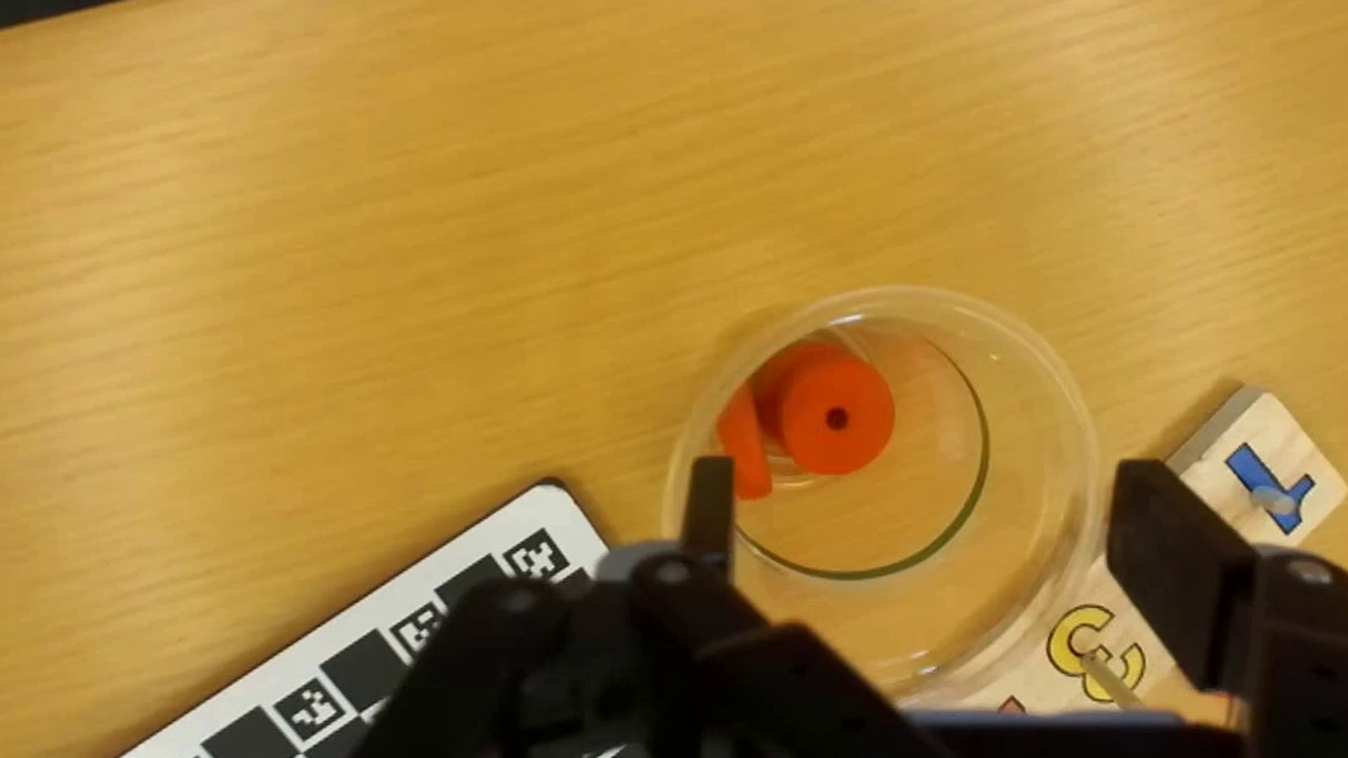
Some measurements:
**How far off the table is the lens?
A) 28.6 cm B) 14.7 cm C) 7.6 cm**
A

